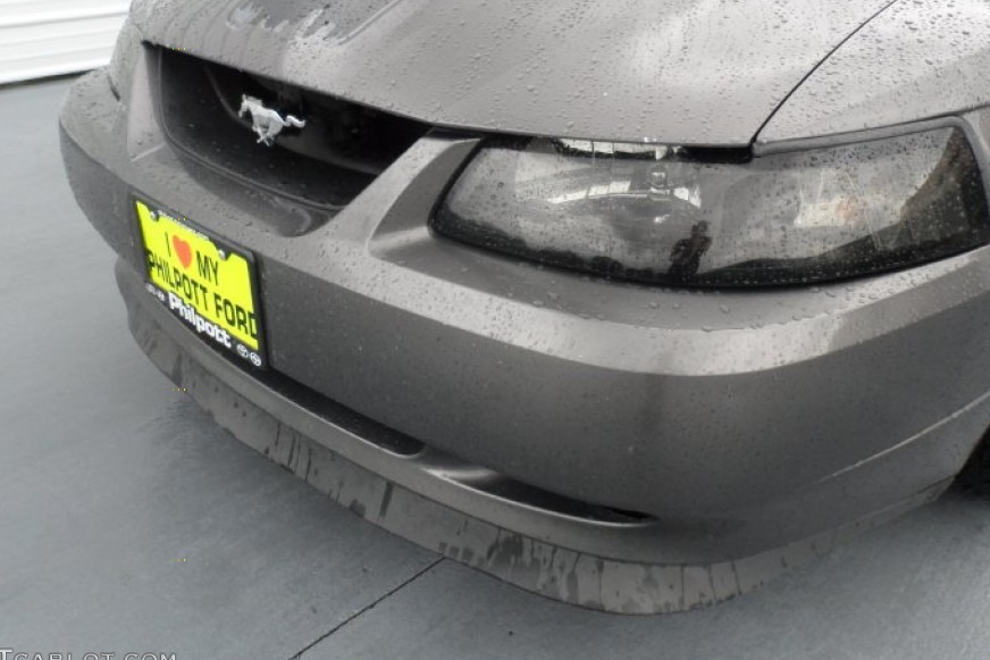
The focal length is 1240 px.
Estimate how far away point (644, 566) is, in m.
1.507
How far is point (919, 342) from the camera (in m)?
1.432
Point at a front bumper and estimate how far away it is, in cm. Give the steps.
Pixel: (565, 382)
Endpoints: (126, 291), (963, 458)
Apparent size = √((963 − 126)² + (458 − 291)²) = 853 px
True size ≈ 101.3 cm
Depth = focal length × true size / apparent size = 1240 × 101.3 / 853 = 147.3 cm
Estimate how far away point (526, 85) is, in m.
1.477
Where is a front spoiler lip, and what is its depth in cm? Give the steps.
Pixel: (452, 524)
Endpoints: (133, 332), (802, 564)
Apparent size = √((802 − 133)² + (564 − 332)²) = 708 px
True size ≈ 90.9 cm
Depth = focal length × true size / apparent size = 1240 × 90.9 / 708 = 159.2 cm
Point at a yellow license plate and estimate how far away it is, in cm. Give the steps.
Pixel: (202, 284)
Endpoints: (135, 200), (267, 360)
Apparent size = √((267 − 135)² + (360 − 200)²) = 207 px
True size ≈ 28.2 cm
Depth = focal length × true size / apparent size = 1240 × 28.2 / 207 = 168.9 cm
